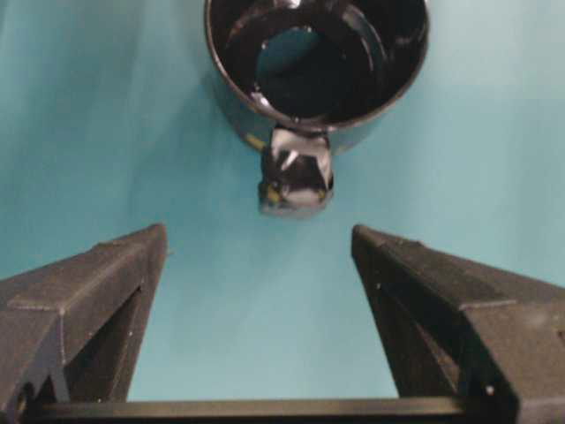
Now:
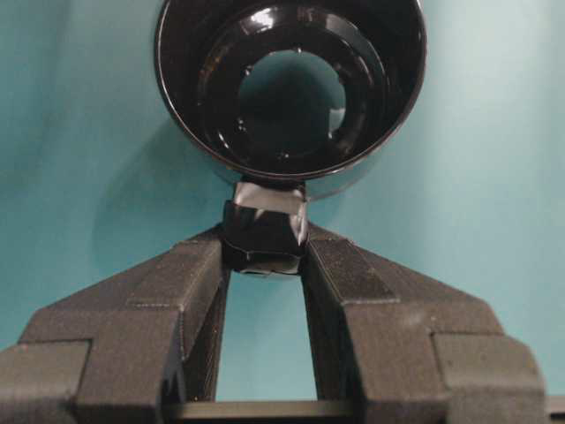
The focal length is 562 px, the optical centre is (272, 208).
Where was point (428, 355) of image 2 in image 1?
on the gripper
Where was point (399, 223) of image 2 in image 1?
out of view
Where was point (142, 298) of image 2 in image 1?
on the gripper
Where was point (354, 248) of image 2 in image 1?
on the gripper
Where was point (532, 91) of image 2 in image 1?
out of view
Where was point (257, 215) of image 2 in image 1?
moved
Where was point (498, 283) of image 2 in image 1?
[498, 23]
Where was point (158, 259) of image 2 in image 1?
on the gripper
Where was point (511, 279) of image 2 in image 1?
[509, 21]
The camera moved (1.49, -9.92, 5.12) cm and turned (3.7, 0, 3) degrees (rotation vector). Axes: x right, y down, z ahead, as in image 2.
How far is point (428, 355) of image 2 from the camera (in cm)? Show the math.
Same point in image 1: it moves with the camera, so can't triangulate
Depth by eye ≈ 8.7 cm
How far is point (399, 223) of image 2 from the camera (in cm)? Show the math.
Same point in image 1: out of view, so can't triangulate
Depth by eye ≈ 20.8 cm
